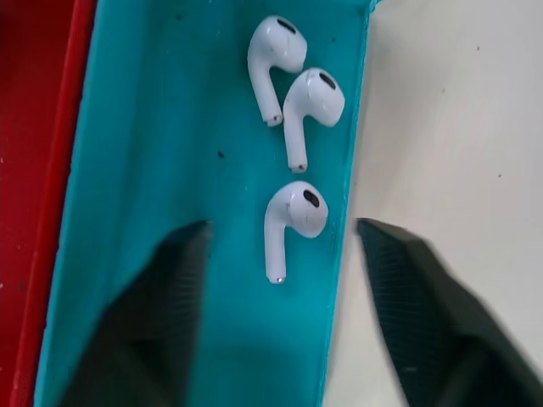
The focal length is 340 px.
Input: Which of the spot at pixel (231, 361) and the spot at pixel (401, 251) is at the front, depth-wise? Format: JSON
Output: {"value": "spot at pixel (401, 251)"}
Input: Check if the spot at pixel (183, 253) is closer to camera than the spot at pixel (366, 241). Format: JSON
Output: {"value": true}
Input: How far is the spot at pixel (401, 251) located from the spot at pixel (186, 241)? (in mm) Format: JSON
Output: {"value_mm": 52}
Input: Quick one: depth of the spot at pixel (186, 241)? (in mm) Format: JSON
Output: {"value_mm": 86}
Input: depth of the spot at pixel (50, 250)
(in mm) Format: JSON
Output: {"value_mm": 81}
